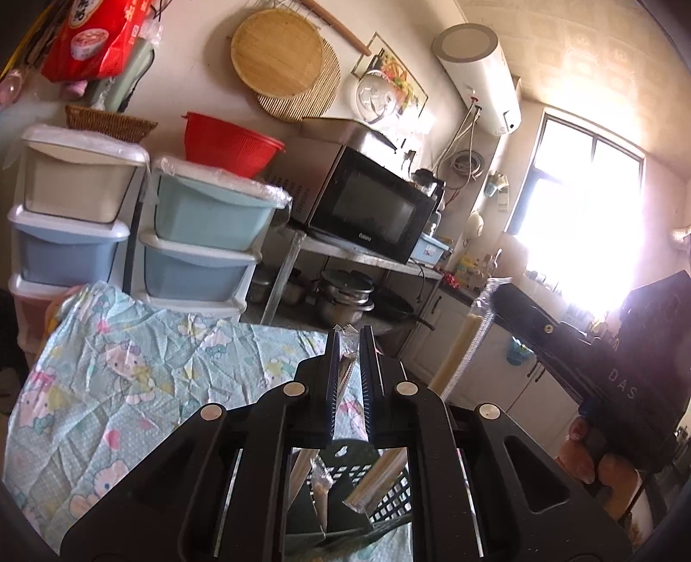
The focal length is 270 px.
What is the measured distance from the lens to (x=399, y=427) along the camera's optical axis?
6.8 centimetres

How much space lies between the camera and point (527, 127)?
5.499 ft

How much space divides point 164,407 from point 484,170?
2.116 m

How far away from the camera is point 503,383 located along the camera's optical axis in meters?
1.267

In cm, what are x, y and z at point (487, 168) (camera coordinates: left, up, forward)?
(-105.5, 79.1, 164.9)

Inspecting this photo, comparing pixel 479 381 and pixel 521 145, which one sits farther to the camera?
pixel 521 145

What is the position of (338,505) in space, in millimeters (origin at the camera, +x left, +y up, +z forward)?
(6, -233, 196)

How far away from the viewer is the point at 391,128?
4.055 ft

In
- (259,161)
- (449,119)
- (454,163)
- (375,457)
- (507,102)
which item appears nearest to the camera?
(375,457)

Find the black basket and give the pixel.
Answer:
(388, 497)

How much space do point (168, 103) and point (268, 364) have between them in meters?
0.790

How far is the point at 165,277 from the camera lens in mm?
525

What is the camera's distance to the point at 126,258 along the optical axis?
477mm

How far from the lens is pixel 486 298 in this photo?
13.7 cm

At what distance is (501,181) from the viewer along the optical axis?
1708 mm

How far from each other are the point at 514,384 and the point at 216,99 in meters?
1.927

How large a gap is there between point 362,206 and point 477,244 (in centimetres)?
150.1

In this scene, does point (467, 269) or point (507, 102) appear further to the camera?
point (467, 269)
